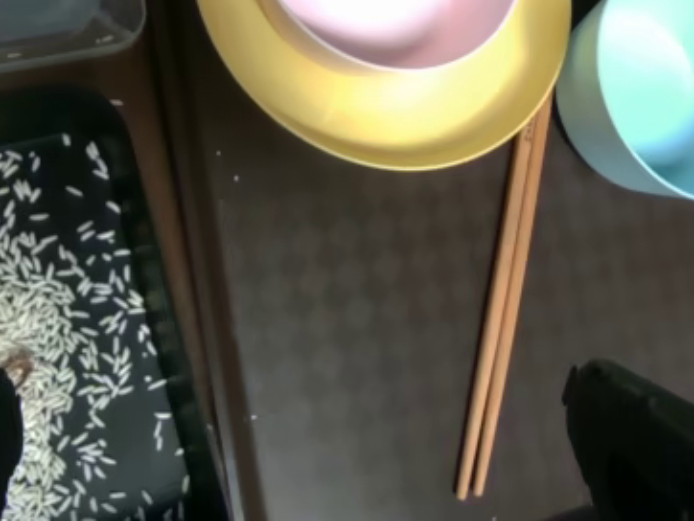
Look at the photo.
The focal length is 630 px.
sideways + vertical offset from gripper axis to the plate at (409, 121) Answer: Right by 2.3 in / down by 1.3 in
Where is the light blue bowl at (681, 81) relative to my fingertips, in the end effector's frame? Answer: Right by 8.3 in / down by 1.1 in / forward by 9.9 in
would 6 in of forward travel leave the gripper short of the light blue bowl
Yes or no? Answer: Yes
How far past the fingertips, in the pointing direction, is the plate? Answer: Around 8.1 in
